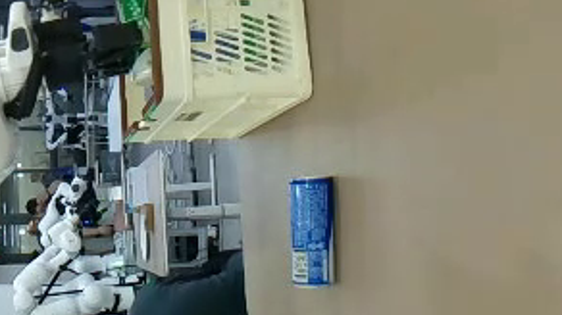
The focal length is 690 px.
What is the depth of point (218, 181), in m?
4.320
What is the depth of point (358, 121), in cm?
75.5
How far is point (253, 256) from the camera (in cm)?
120.1
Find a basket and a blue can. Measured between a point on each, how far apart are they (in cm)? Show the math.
Basket: at (235, 52), depth ≈ 85.7 cm
Blue can: at (312, 194), depth ≈ 81.1 cm
Difference in the image plane ≈ 19.7 cm
Depth difference = 85.7 − 81.1 = 4.6 cm
Distance = √(difference in the image plane² + depth difference²) = √(19.7² + 4.6²) = 20.2 cm
